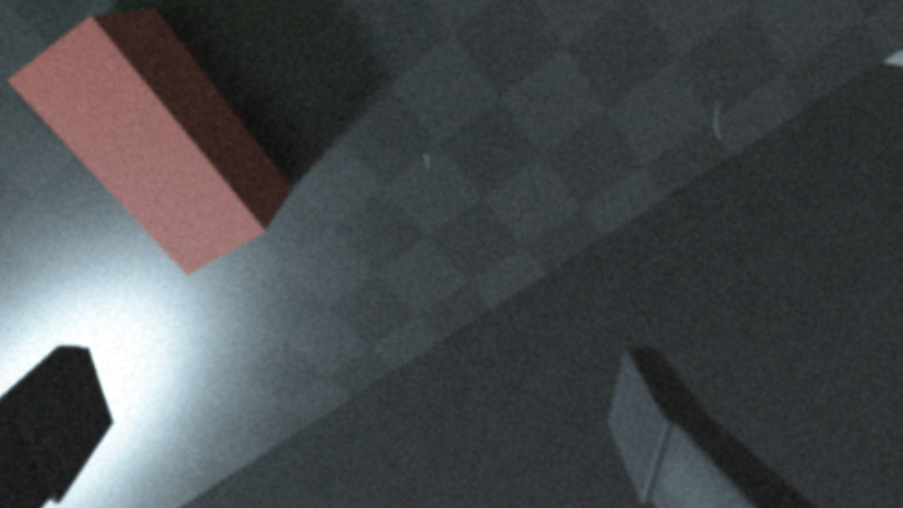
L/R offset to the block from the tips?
left: 6.0 cm

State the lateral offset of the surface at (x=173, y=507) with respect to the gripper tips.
left: 11.2 cm

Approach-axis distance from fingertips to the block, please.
roughly 6.0 cm

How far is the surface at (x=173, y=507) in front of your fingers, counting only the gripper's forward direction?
roughly 9.4 cm

